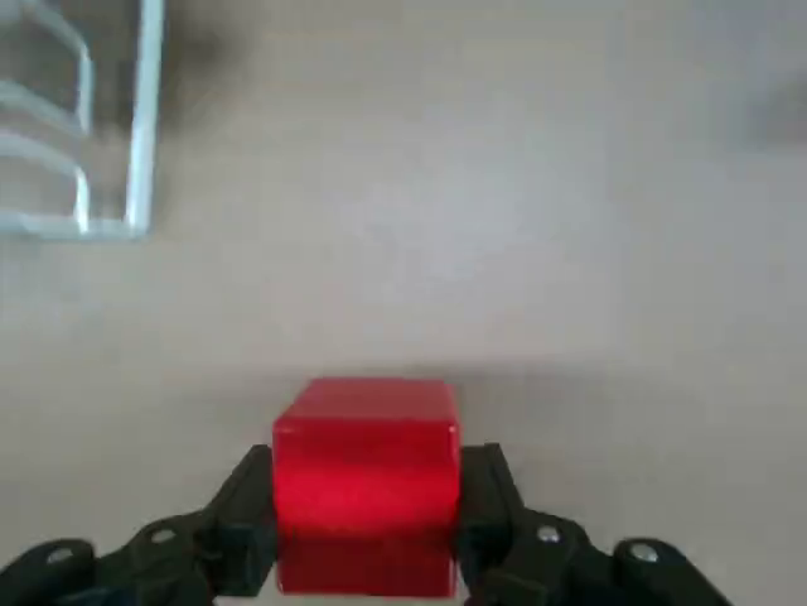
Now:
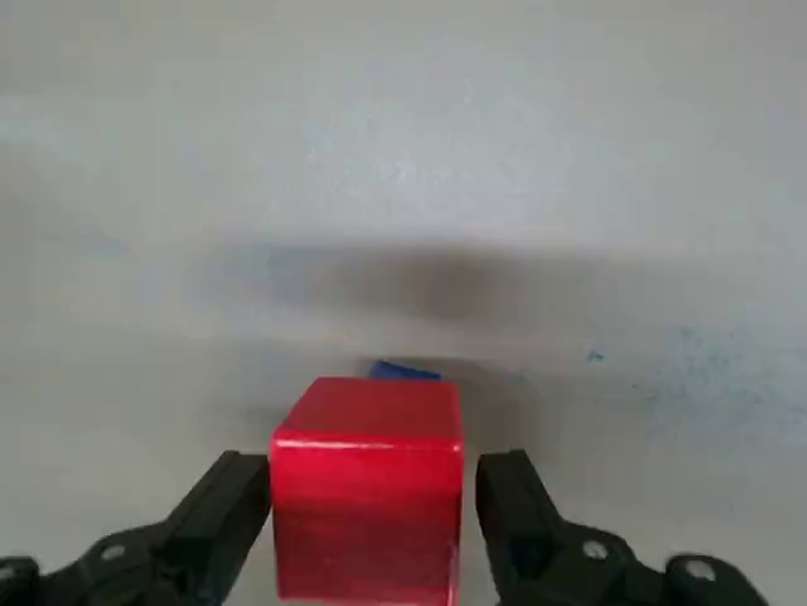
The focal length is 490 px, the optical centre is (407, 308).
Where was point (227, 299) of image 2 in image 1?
[703, 36]
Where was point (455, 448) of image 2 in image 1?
moved
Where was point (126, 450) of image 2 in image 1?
[615, 206]
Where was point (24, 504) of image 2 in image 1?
[511, 287]
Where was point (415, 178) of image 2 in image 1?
out of view
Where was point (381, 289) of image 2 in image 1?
out of view
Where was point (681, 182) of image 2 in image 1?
out of view
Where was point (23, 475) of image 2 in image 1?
[508, 255]
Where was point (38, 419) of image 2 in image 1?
[521, 193]
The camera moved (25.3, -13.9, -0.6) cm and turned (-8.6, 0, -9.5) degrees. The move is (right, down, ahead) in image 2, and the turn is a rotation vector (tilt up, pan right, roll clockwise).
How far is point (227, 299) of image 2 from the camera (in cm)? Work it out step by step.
Same point in image 1: (703, 36)
Lens distortion: small
With the camera's turn undone = (703, 36) rotated by (8.6, 0, 9.5) degrees = (782, -9)
Disparity in x = 782 − 227 = 555 px
Pixels from centre = 782 − 407 = 375 px
Depth = (focal length × move right − pixels from centre × move ahead) / disparity = (490 × 25.3 − 375 × (-0.6)) / 555 = (12397 − (-225)) / 555 = 12622 / 555 = 22.7 cm
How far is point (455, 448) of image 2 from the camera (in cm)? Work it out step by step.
Same point in image 1: it moved, so can't triangulate
Depth ≈ 12.1 cm
